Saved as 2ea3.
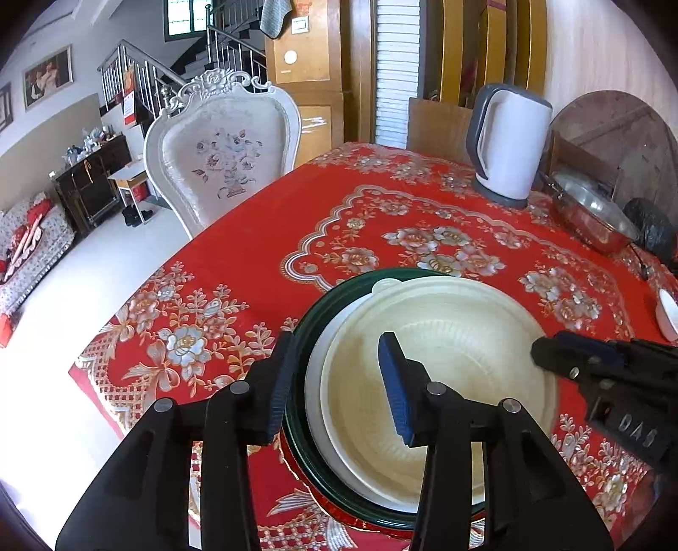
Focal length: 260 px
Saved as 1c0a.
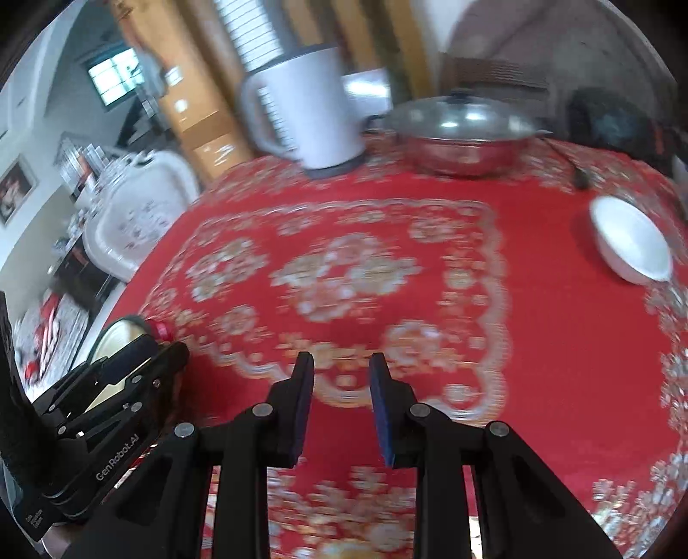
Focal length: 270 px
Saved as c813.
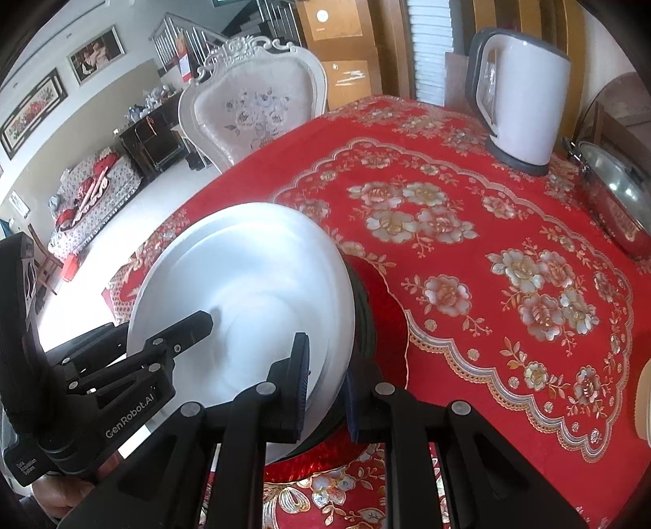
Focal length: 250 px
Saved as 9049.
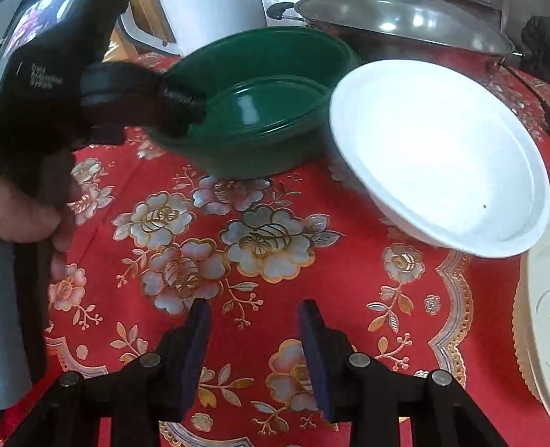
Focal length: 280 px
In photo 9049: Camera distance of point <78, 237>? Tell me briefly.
The distance between the lens and point <78, 237> is 21.1cm.
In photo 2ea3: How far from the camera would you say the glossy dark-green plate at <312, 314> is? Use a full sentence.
The photo places the glossy dark-green plate at <312, 314> at a depth of 15.7cm.
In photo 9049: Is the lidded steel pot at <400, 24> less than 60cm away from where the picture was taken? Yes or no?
Yes
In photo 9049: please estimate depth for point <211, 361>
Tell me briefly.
The estimated depth of point <211, 361> from the camera is 14.1cm.
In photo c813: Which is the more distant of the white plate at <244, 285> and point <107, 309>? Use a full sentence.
As for the white plate at <244, 285> and point <107, 309>, the farther away is point <107, 309>.
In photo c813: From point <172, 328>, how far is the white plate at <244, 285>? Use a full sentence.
The Euclidean distance from point <172, 328> to the white plate at <244, 285> measures 5.9cm.
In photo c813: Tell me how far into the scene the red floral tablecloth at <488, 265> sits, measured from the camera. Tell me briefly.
The depth of the red floral tablecloth at <488, 265> is 22.6cm.
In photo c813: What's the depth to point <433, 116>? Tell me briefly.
The distance between the lens and point <433, 116> is 44.7cm.
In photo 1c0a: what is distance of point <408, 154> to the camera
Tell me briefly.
Point <408, 154> appears at a camera distance of 36.8cm.
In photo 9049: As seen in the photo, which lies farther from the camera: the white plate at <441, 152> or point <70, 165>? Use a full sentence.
Between point <70, 165> and the white plate at <441, 152>, the one that lies farther from the camera is the white plate at <441, 152>.
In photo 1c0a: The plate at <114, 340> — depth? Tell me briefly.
From the lens, the plate at <114, 340> is about 22.9cm away.
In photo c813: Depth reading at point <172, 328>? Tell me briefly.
Measured from the camera, point <172, 328> is 13.0cm away.
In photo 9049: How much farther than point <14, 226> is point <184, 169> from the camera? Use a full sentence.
The camera's distance to point <184, 169> is greater than its distance to point <14, 226> by 16.3cm.
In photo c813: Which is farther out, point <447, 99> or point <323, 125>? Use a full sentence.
In terms of distance to the camera, between point <447, 99> and point <323, 125> the larger belongs to point <447, 99>.
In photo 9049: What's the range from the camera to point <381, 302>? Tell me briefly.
The depth of point <381, 302> is 14.7cm.
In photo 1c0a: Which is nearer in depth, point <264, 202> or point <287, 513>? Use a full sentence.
Between point <264, 202> and point <287, 513>, the one that comes first in depth is point <287, 513>.
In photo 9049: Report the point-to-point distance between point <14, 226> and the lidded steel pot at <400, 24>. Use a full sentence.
Point <14, 226> and the lidded steel pot at <400, 24> sit about 45.0cm from each other.
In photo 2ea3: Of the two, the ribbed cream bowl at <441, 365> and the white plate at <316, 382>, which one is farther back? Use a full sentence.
Of the ribbed cream bowl at <441, 365> and the white plate at <316, 382>, the more distant from the viewpoint is the ribbed cream bowl.
